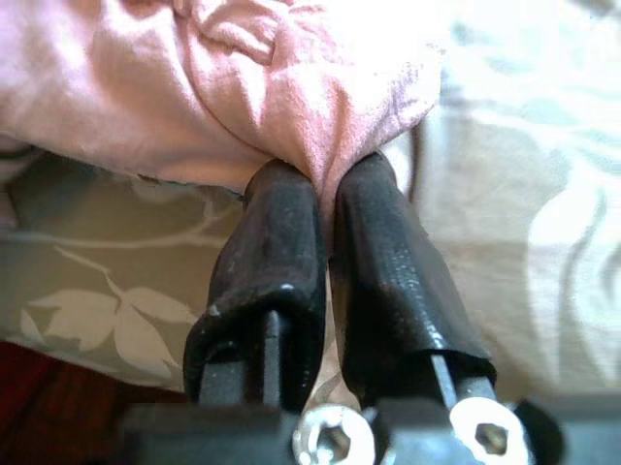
Could you estimate how far pixel <316, 140> is from the camera? Round it. Reply in plain English. Answer: About 7 cm from the camera.
Camera-to-pixel <475, 299> range? Round it. Reply in plain English. Answer: I'd say 15 cm.
Depth of pixel <261, 78> from the viewer? Round it. Reply in plain English. Answer: I'd say 9 cm.
What's the distance from my viewpoint to pixel <107, 97>? Round it. Reply in plain English. Answer: It's 12 cm away.
Tell me how far into the scene pixel <518, 171> sits, measured from the camera. Round it. Reply in plain English. Answer: 16 cm, roughly.
